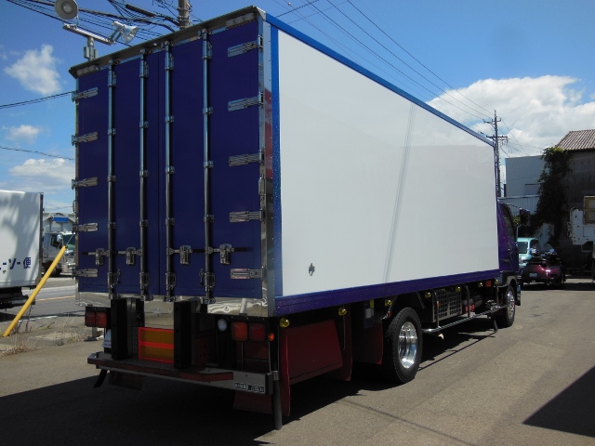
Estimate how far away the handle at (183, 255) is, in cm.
500.0
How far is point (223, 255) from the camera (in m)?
4.65
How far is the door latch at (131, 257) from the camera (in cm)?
523.5
